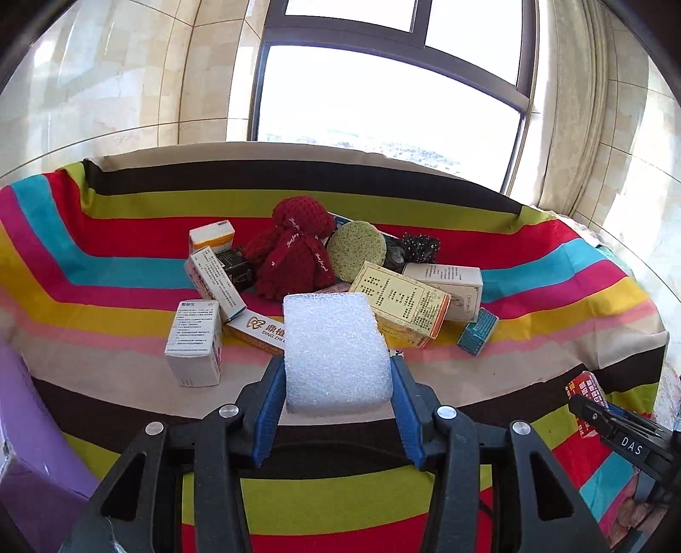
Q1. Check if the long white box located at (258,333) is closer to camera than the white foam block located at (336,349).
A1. No

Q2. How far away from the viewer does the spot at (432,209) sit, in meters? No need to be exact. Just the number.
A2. 0.35

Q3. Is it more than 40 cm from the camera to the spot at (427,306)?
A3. No

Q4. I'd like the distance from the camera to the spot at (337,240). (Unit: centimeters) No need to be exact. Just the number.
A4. 30

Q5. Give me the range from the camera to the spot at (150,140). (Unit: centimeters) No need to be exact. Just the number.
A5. 39

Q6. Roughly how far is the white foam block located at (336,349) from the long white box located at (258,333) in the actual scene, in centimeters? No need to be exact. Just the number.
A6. 12

